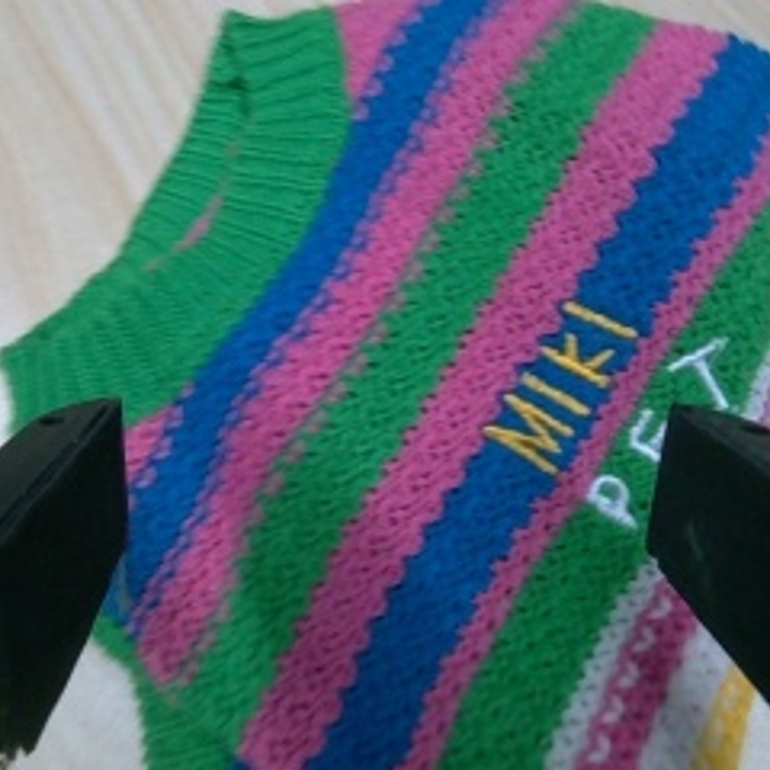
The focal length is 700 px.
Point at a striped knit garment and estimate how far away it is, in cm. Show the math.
Location: (441, 271)
Endpoints: (11, 383), (768, 383)
Apparent size = 768 − 11 = 757 px
Actual size ≈ 14.5 cm
Depth = focal length × actual size / apparent size = 700 × 14.5 / 757 = 13.4 cm
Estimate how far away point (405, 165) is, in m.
0.146
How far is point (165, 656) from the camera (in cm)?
12.9
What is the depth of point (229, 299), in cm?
14.5
